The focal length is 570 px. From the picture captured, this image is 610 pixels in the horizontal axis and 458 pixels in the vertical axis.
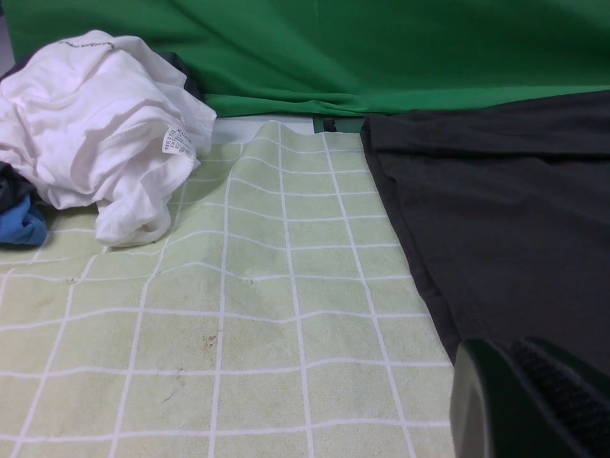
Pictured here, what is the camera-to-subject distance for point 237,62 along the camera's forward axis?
616 millimetres

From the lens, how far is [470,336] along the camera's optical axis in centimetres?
33.9

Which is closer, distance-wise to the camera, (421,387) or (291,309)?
(421,387)

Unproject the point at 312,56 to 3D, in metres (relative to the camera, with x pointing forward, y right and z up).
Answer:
(0.615, 0.008, 0.184)

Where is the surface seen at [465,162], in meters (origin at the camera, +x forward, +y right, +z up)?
(0.520, 0.143, 0.059)

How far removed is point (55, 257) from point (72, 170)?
67 mm

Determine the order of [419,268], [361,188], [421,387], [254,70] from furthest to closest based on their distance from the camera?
[254,70], [361,188], [419,268], [421,387]

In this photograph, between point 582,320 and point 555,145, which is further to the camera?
point 555,145

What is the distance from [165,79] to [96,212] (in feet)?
0.487

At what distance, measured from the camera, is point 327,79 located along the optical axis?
0.624 m

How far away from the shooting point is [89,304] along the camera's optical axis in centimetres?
36.3

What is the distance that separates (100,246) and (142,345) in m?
0.120

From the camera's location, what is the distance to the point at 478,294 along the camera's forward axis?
0.370m

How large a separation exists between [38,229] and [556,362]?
39.3cm

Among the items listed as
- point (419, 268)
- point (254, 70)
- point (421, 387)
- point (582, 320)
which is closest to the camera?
point (421, 387)

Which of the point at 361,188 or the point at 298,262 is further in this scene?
the point at 361,188

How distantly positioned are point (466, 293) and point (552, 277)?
2.41 inches

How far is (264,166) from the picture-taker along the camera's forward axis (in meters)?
0.510

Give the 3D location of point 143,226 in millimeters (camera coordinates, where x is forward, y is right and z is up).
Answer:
(426, -121, 2)

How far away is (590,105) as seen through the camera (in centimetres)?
59.5

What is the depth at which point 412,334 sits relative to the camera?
1.129 feet

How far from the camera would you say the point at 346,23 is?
0.603 meters

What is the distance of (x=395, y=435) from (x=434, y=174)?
0.272 m
